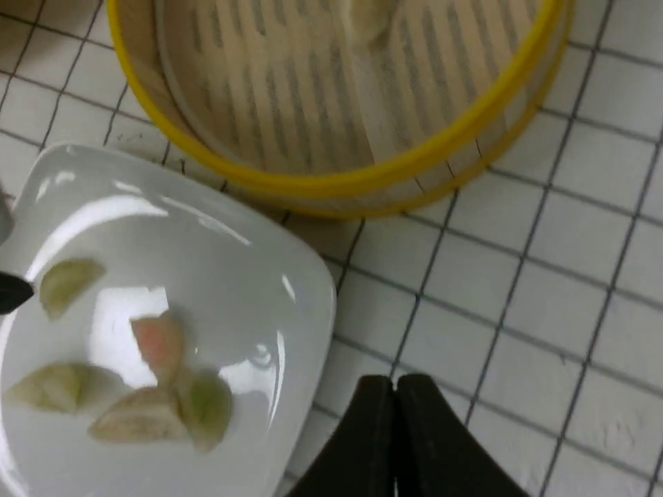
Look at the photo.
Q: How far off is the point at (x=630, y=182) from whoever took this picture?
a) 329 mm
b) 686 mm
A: a)
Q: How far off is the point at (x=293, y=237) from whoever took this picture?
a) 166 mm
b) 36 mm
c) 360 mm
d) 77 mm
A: c)
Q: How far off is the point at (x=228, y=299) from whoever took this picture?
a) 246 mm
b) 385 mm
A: b)
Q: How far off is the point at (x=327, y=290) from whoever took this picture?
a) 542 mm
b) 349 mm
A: b)
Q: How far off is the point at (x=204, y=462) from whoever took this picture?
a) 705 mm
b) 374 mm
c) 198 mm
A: b)
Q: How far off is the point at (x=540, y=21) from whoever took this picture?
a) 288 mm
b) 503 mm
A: a)
